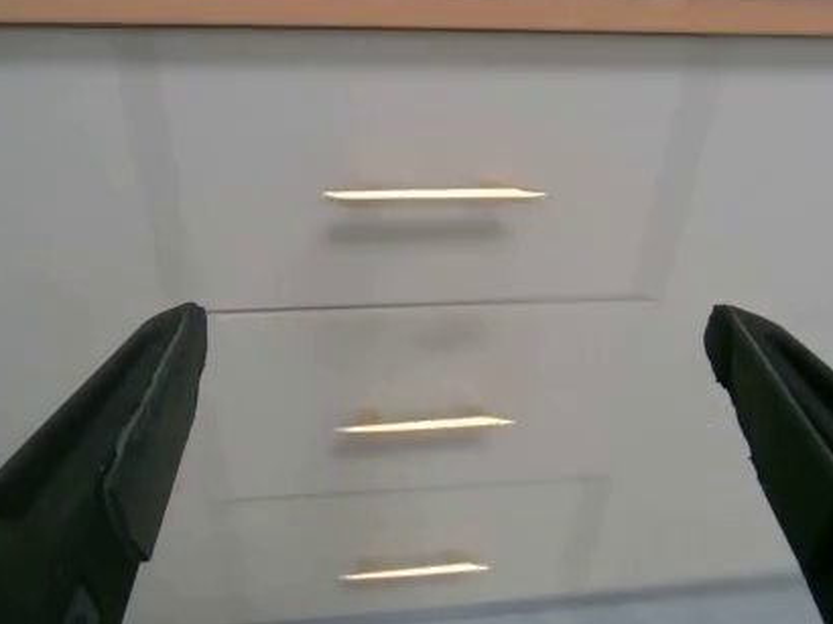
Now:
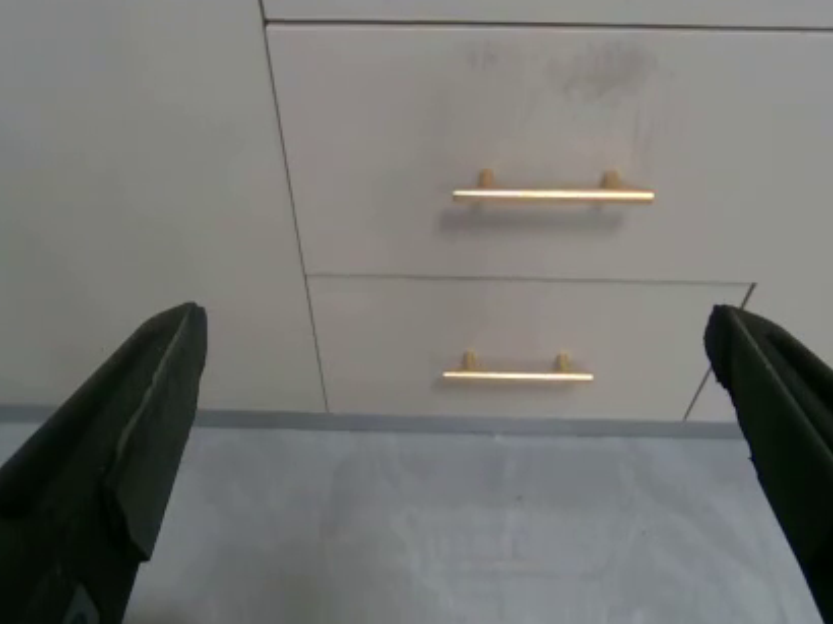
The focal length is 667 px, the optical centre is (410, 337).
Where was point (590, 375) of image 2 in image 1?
[481, 561]
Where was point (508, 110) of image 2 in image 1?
[385, 360]
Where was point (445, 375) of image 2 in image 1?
[349, 577]
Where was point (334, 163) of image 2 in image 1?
[244, 407]
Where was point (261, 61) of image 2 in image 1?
hidden
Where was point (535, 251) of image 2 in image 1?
[419, 462]
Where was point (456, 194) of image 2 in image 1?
[348, 425]
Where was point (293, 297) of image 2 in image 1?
[209, 518]
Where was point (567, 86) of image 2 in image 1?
[429, 341]
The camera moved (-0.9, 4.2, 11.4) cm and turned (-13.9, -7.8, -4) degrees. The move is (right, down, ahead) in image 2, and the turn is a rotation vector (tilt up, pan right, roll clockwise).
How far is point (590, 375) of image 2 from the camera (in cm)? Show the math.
Match in image 1: (481, 561)
Lens distortion: small
With the camera's turn undone = (481, 561) rotated by (13.9, 7.8, 4) degrees = (559, 402)
Disparity in x = 559 - 590 = -31 px
Pixels from centre = 559 - 410 = 149 px
Depth = (focal length · move right - pixels from centre · move ahead) / disparity = (667 · (-0.9) - 149 · 11.4) / (-31) = (-600.3 - 1698.6) / (-31) = -2298.9 / (-31) = 74.2 cm
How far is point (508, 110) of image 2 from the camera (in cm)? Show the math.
Match in image 1: (385, 360)
Lens distortion: small
With the camera's turn undone = (385, 360) rotated by (13.9, 7.8, 4) degrees = (481, 197)
Disparity in y = 197 - 110 = 87 px
Pixels from centre = 197 - 337 = -140 px
Depth = (focal length · move down - pixels from centre · move ahead) / disparity = (667 · 4.2 - (-140) · 11.4) / 87 = (2801.4 - (-1596)) / 87 = 4397.4 / 87 = 50.5 cm
